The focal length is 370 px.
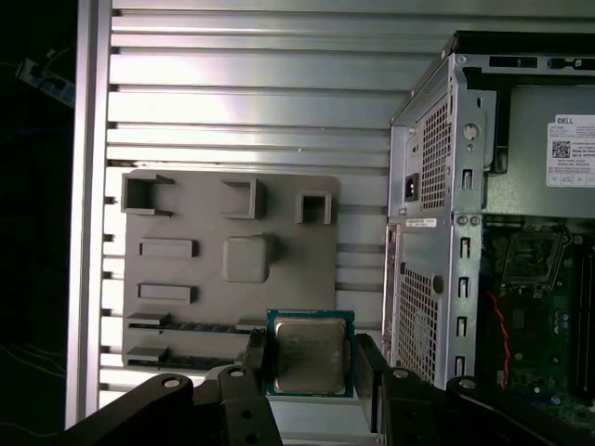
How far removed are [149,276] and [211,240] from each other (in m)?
0.07

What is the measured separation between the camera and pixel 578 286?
13.85 inches

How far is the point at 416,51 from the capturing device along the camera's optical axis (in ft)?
1.23

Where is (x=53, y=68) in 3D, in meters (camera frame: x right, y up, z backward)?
(-0.824, 0.551, -1.238)

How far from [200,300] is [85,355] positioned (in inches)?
5.74

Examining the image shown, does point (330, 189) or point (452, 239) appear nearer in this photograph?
point (452, 239)

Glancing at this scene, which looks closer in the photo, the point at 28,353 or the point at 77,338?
the point at 77,338

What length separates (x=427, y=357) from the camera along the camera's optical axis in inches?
9.42

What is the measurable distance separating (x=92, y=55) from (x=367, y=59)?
29.3cm

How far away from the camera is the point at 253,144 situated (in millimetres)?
383

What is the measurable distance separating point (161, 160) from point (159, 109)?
0.05 metres

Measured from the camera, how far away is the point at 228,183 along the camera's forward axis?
1.146 ft

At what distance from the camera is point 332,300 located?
1.227 ft

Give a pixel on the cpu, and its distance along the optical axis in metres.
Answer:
(309, 352), 0.155 metres

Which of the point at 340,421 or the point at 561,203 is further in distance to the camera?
the point at 340,421

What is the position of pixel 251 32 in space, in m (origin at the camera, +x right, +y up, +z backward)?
(-0.046, 0.206, -0.382)

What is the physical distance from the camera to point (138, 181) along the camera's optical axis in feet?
1.18

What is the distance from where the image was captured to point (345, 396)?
0.508 feet
